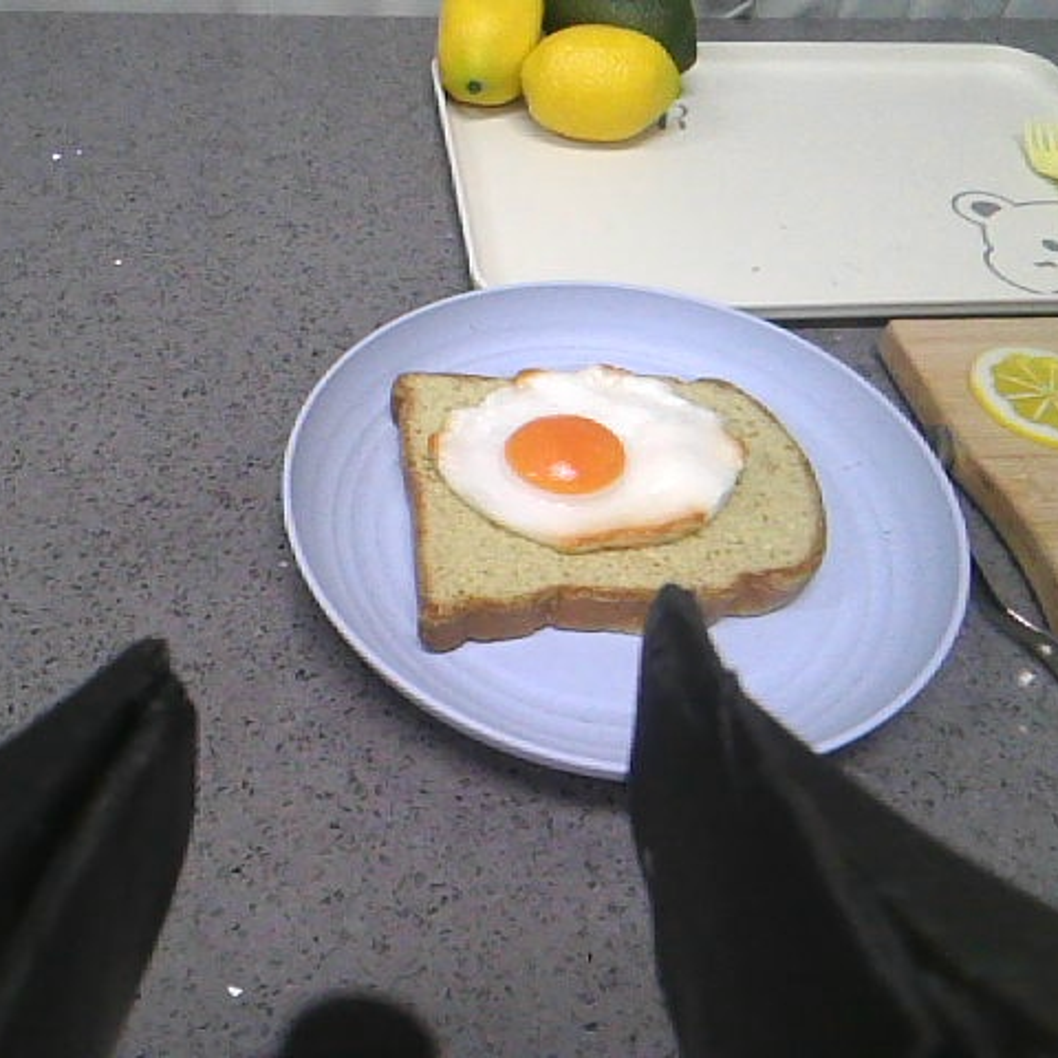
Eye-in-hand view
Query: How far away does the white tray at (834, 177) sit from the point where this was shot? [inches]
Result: 22.6 inches
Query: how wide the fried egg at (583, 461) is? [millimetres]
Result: 106 millimetres
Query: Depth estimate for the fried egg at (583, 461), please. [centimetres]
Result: 36.2 centimetres
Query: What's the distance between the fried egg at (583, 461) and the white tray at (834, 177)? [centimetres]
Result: 30.8 centimetres
